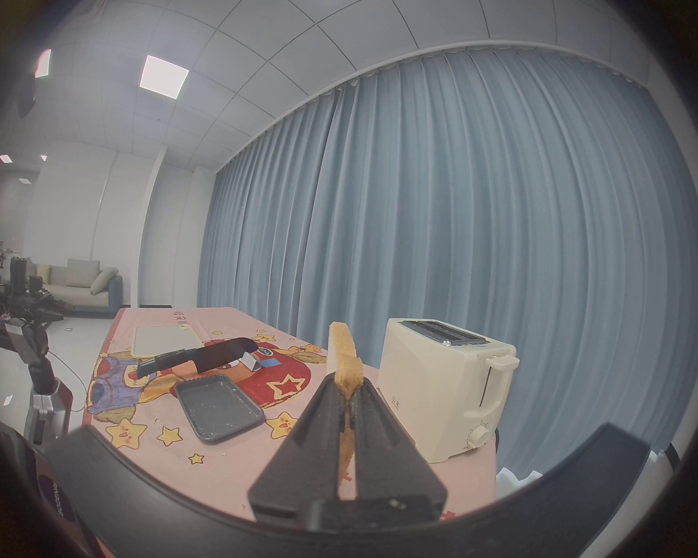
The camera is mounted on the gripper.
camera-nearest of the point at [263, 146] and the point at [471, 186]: the point at [471, 186]
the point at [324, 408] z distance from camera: 0.07 m
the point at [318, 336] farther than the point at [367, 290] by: 0.17 m
